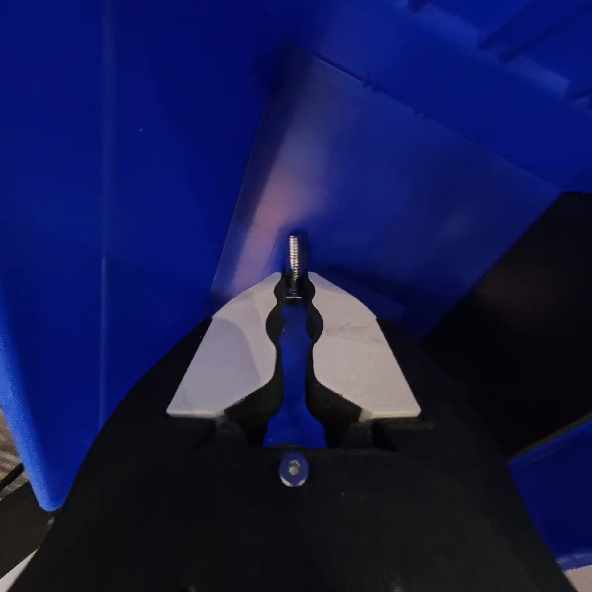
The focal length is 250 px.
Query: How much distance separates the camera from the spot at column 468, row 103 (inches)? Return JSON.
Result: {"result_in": 3.1}
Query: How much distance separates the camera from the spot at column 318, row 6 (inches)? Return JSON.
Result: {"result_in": 2.7}
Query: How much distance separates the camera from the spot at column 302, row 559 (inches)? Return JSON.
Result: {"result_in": 1.5}
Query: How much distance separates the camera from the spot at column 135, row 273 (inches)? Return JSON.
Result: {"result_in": 3.3}
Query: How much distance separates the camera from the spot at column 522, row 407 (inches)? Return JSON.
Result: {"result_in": 3.2}
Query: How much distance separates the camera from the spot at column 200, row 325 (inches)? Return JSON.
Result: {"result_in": 3.6}
